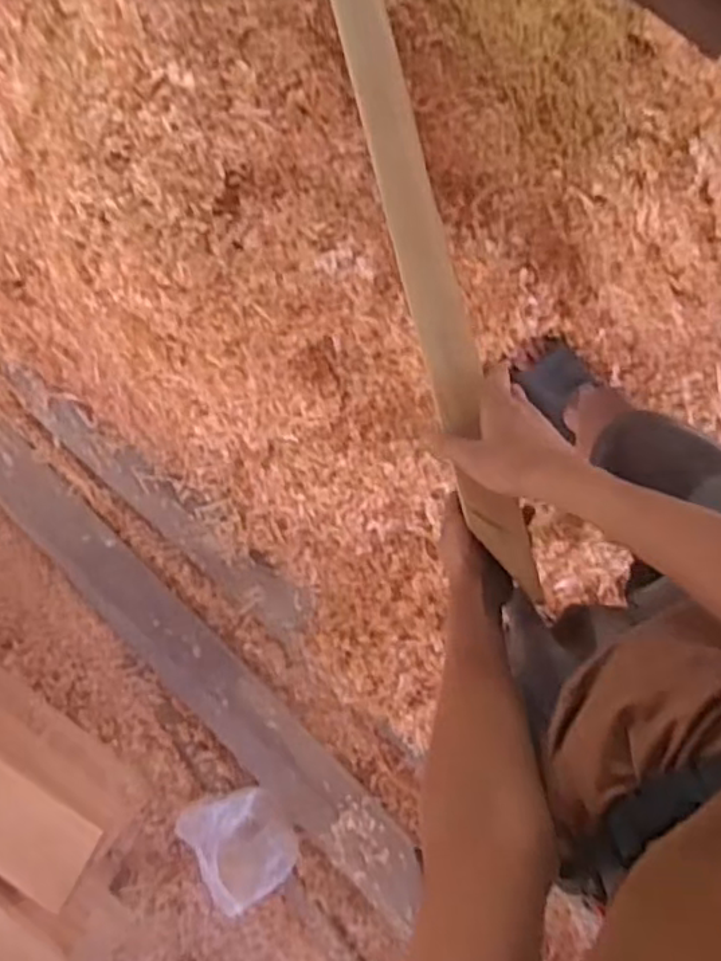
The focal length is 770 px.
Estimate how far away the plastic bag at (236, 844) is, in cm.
146.7
